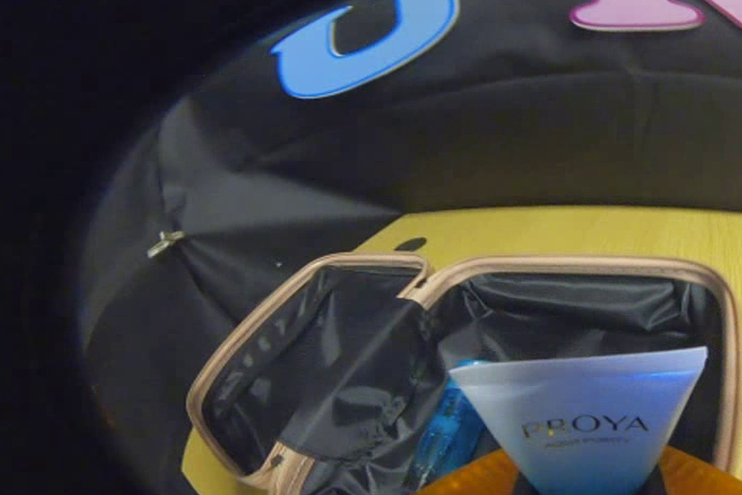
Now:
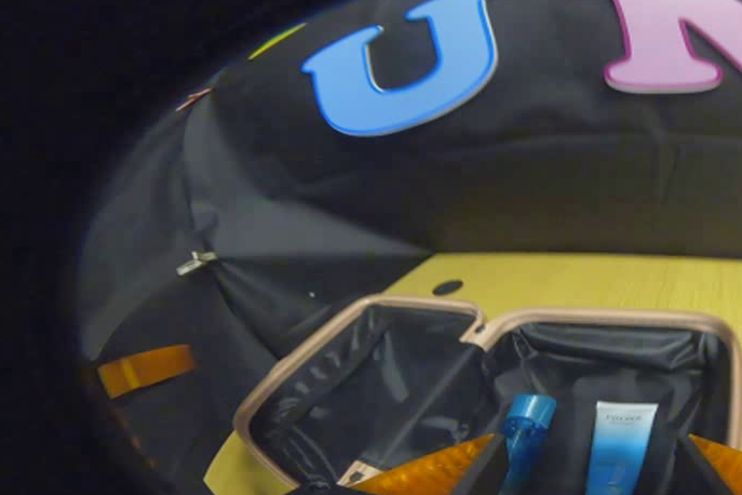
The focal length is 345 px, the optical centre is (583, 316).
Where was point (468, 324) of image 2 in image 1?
[411, 279]
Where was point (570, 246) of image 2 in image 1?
[542, 200]
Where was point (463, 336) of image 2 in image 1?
[402, 292]
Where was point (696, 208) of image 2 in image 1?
[681, 152]
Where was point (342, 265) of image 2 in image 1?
[308, 232]
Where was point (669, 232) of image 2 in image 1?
[651, 181]
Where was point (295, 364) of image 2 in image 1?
[243, 336]
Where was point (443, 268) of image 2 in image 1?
[409, 227]
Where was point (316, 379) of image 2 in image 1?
[261, 351]
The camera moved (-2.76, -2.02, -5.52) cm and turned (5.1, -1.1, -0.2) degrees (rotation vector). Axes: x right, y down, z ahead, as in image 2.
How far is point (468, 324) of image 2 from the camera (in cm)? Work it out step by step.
In image 1: (411, 279)
Lens distortion: too large to triangulate
Depth by eye ≈ 34.1 cm
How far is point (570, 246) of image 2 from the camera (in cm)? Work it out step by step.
In image 1: (542, 200)
Lens distortion: too large to triangulate
Depth by eye ≈ 52.7 cm
